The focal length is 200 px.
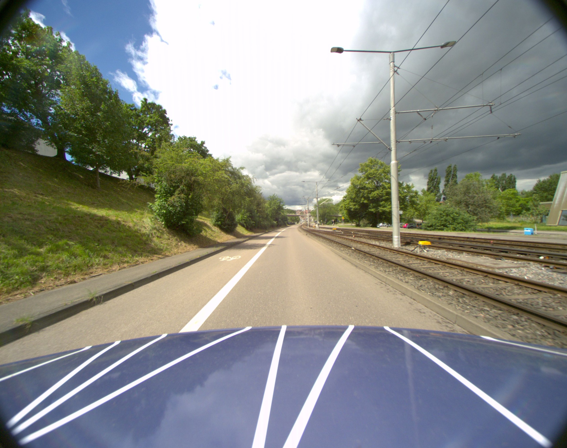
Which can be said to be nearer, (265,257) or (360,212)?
(265,257)

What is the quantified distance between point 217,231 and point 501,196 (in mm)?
51901

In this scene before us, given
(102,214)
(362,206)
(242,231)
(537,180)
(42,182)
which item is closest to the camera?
(102,214)

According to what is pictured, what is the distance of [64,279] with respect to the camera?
532 cm

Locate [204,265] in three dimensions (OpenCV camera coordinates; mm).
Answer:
(-3423, 1683, 8465)

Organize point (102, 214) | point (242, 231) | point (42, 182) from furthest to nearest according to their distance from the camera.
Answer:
point (242, 231) > point (42, 182) > point (102, 214)

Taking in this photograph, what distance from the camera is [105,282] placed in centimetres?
561

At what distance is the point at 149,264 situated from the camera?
802 cm

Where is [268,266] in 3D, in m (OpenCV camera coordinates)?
(-0.63, 1.63, 7.97)

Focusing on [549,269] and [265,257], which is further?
[265,257]

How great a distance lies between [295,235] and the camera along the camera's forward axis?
25936 millimetres

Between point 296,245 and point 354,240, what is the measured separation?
4405 millimetres

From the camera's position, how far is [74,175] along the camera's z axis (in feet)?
53.6

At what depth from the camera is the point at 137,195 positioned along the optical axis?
68.7 ft

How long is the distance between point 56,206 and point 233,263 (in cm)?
854

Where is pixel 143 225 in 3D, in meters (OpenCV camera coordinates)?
(-7.82, -0.05, 11.02)

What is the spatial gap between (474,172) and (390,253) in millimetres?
46045

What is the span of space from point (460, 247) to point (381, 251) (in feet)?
12.3

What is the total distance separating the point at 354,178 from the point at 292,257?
37.4 metres

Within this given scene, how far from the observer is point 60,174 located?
1469cm

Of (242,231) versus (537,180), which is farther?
(537,180)

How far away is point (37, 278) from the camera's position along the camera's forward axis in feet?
16.3

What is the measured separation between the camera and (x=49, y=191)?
36.8 ft
